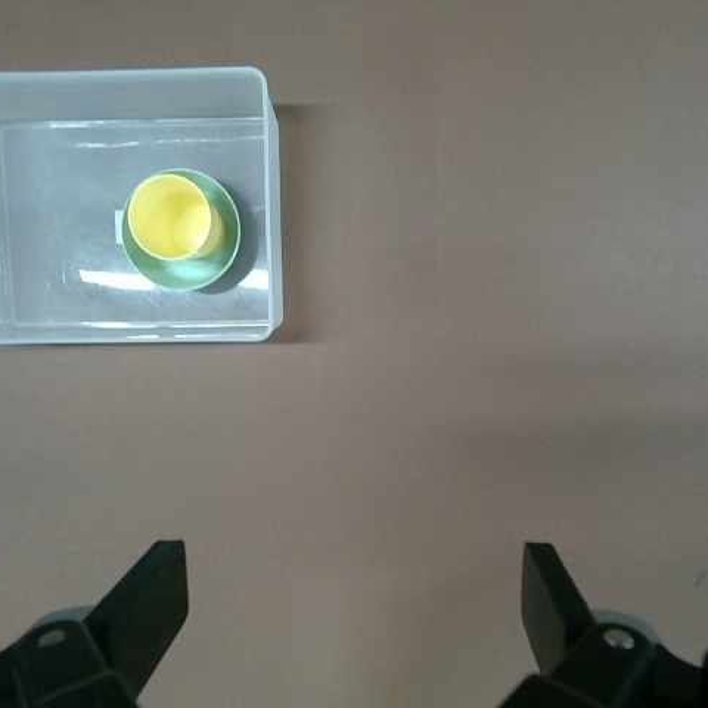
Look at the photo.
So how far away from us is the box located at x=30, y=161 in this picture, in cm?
Relative to the camera, the box located at x=30, y=161 sits at a depth of 60.2 centimetres.
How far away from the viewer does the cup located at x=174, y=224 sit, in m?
The camera sees the cup located at x=174, y=224 at a depth of 0.547 metres.
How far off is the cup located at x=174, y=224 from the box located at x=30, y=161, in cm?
A string stretched from the box located at x=30, y=161 to the cup located at x=174, y=224 would measure 20.2 centimetres.
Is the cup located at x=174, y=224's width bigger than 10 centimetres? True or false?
False.
